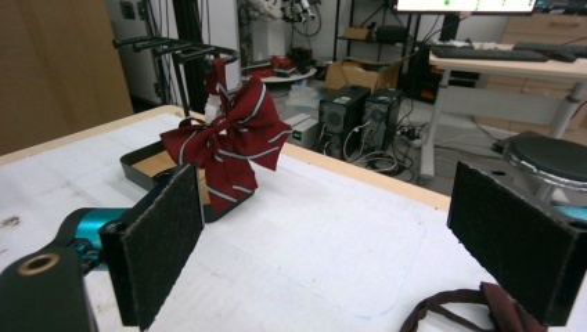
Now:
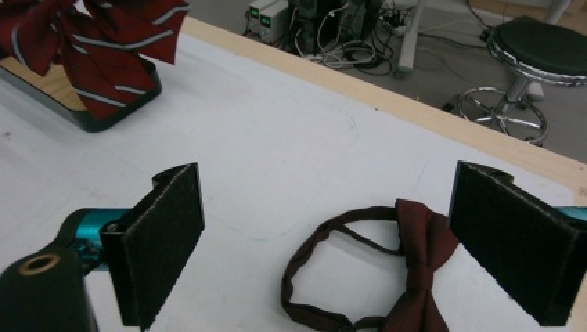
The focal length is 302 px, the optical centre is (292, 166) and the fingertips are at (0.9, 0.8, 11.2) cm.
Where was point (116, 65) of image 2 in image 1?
[238, 171]
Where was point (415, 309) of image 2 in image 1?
out of view
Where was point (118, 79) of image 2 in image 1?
[236, 181]
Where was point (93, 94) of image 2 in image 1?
[218, 192]
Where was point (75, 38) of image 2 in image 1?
[218, 151]
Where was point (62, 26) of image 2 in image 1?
[213, 144]
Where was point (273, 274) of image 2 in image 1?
out of view
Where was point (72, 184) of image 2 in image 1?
[196, 265]
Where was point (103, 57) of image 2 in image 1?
[231, 164]
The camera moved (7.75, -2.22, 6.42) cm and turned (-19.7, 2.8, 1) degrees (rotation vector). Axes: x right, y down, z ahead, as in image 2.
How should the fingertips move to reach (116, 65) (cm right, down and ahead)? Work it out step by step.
In image 1: (238, 171)
Lens distortion: small
Without the rotation = (238, 171) rotated by (19.7, -2.8, -1) degrees = (218, 64)
Parallax in x = 218 - 116 = 102 px
Pixels from centre = 218 - 292 = -74 px
Depth = (focal length · move right - pixels from centre · move ahead) / parallax = (302 · 7.75 - (-74) · 6.42) / 102 = (2340.5 - (-475.08)) / 102 = 2815.58 / 102 = 27.6 cm
Right of the camera ≈ -16.3 cm
Down from the camera ≈ -9.3 cm
From the fingertips = (right, down, depth) - fingertips = (-16.3, -9.3, 27.6) - (0.9, 0.8, 11.2) = (-17.2, -10.1, 16.4) cm
Between the fingers? no
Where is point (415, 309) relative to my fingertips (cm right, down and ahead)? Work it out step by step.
In image 1: out of view, so can't triangulate
Depth by eye ≈ 18.6 cm
Right of the camera = (x - centre x) · depth / focal length = (415 - 292) · 18.6 / 302 = 7.6 cm
Down from the camera = (y - centre y) · depth / focal length = (309 - 166) · 18.6 / 302 = 8.8 cm
From the fingertips = (right, down, depth) - fingertips = (7.6, 8.8, 18.6) - (0.9, 0.8, 11.2) = (6.7, 8.0, 7.4) cm
Between the fingers? no
